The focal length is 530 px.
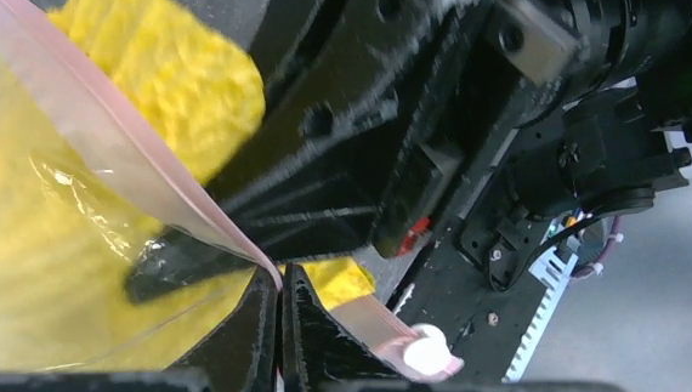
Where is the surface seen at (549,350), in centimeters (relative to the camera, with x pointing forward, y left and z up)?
(48.2, -17.8, -13.7)

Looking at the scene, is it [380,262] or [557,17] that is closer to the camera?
[557,17]

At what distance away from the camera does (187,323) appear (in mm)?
153

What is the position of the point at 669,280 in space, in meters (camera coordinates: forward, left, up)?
(0.569, -0.327, -0.087)

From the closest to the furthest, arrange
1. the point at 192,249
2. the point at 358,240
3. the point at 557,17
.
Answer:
the point at 557,17 → the point at 192,249 → the point at 358,240

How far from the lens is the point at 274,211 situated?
153 millimetres

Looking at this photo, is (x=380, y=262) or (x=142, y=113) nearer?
(x=142, y=113)

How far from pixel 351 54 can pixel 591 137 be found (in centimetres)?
32.8

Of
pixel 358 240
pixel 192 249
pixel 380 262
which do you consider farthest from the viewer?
pixel 380 262

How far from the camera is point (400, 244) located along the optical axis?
17.2 centimetres

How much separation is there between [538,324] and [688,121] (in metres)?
0.306

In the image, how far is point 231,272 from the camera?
0.144 meters

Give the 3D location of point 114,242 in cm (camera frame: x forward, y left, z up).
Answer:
(14.7, 6.8, -1.3)

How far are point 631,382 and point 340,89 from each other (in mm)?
512

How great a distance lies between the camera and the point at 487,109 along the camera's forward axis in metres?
0.140

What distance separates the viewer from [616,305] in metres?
0.530

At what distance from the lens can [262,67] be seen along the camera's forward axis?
141mm

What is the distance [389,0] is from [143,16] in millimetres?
58

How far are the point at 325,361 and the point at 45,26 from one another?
0.349ft

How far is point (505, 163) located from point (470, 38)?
0.389 m

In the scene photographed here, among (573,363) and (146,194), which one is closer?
(146,194)

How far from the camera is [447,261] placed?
1.502 ft

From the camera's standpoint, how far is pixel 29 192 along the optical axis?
0.145m
